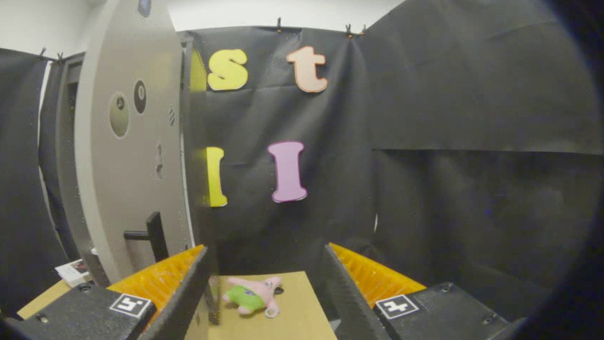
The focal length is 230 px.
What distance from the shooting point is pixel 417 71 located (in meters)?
0.750

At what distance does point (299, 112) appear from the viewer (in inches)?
43.92

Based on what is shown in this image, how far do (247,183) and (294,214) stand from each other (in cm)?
30.6

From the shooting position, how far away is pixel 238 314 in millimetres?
693

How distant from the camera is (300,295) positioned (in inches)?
35.15

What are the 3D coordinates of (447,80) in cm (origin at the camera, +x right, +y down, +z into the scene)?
(53.7, -34.3, 62.1)

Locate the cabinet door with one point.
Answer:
(126, 129)

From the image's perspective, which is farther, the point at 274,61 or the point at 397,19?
the point at 274,61

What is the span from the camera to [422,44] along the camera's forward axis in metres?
0.669

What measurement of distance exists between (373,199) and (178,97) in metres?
1.083

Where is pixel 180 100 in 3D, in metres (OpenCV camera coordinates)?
(-0.290, -0.193, 0.473)

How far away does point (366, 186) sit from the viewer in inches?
47.11

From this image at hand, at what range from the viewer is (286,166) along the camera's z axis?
1.126 meters

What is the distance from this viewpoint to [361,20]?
1.079 m

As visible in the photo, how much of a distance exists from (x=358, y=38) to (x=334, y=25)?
0.163 m

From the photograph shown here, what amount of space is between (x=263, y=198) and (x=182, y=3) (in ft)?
4.810

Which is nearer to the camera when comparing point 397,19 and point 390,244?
point 397,19
